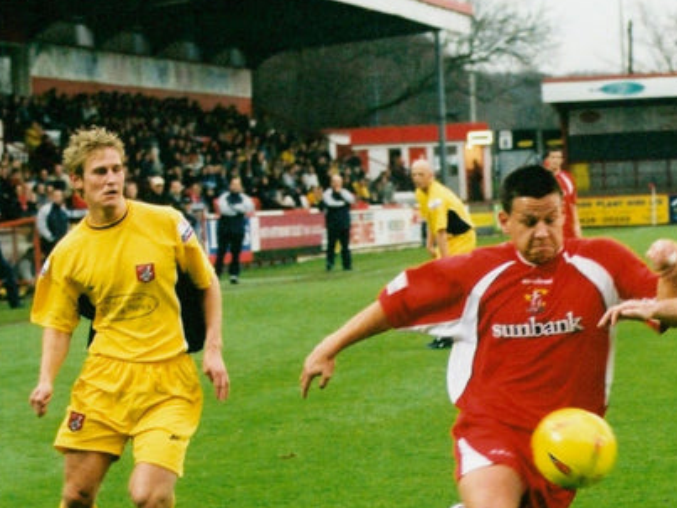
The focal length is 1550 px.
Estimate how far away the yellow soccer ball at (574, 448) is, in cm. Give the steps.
Opposite edges: (530, 448), (618, 448)
Actual size ≈ 30.9 cm
Size in the image = 618 - 530 = 88 px
Distance = focal length * actual size / size in the image = 1550 * 30.9 / 88 = 544.3 cm
